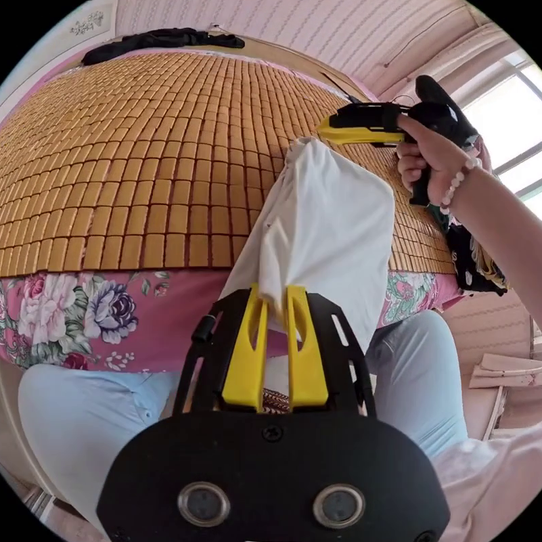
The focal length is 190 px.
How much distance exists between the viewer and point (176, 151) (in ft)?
0.696

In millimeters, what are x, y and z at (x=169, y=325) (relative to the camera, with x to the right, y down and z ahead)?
(-99, 51, 165)

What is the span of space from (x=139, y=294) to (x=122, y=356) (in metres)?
0.067

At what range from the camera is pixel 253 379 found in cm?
6.4

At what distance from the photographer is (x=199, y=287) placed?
0.588 ft

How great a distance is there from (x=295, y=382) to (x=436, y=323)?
0.361 m

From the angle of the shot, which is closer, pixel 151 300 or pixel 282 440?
pixel 282 440

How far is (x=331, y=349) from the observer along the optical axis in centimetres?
7.5

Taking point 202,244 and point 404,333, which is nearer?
point 202,244

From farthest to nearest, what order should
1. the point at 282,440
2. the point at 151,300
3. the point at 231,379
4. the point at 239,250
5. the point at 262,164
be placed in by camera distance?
1. the point at 262,164
2. the point at 239,250
3. the point at 151,300
4. the point at 231,379
5. the point at 282,440

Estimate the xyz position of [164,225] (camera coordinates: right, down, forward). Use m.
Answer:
(-0.111, -0.048, 0.181)

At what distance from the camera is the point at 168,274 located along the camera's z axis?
0.171 m

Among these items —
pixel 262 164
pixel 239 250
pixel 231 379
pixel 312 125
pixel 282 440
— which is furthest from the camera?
pixel 312 125

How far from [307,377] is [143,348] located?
17.0cm

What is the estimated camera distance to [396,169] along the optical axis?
490 mm

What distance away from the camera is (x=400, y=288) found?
300 millimetres

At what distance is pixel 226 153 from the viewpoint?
0.241 m

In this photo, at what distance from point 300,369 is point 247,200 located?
20.9 centimetres

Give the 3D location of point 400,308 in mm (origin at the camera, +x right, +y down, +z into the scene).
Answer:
(244, 67, 302)

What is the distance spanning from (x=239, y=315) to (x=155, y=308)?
0.117 metres

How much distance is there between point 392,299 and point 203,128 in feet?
1.381

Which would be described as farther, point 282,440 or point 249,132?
point 249,132

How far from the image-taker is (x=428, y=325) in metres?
0.266
